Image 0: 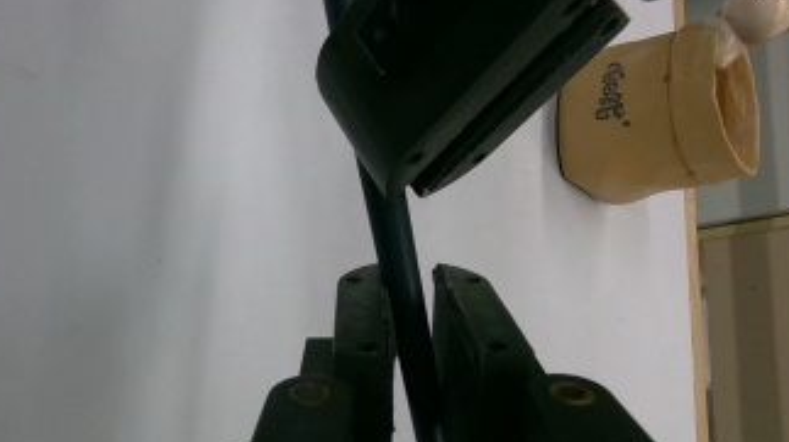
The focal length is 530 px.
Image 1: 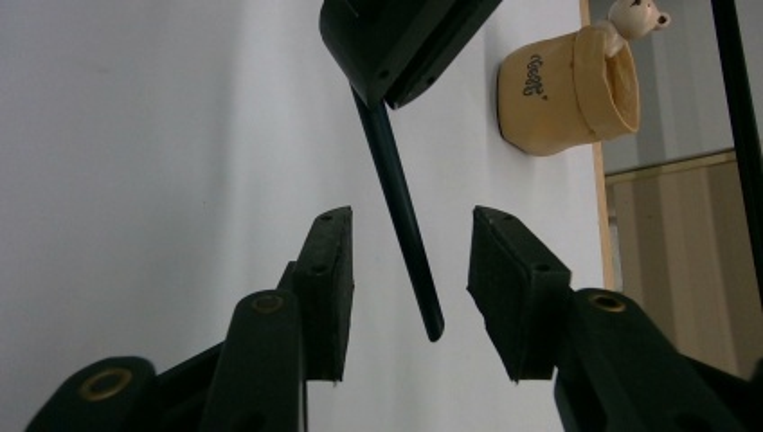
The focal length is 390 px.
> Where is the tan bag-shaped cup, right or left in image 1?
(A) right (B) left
(A) right
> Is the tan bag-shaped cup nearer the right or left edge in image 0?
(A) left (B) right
(B) right
